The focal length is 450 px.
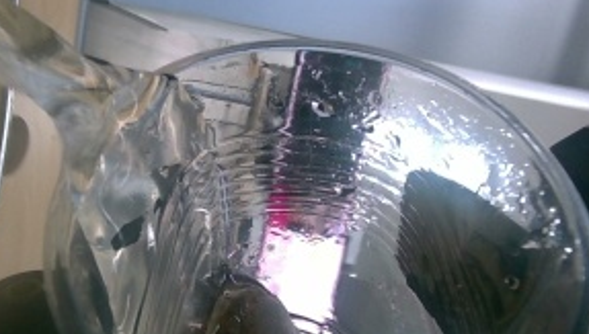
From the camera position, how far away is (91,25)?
5.354 ft

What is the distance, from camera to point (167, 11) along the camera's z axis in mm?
1667

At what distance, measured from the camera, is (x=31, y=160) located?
36.1 centimetres

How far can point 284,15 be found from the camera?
164.6 centimetres

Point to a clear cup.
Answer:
(325,238)

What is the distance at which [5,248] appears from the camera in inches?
13.52

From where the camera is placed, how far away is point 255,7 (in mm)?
1635

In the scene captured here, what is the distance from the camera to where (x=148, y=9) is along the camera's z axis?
5.457 ft
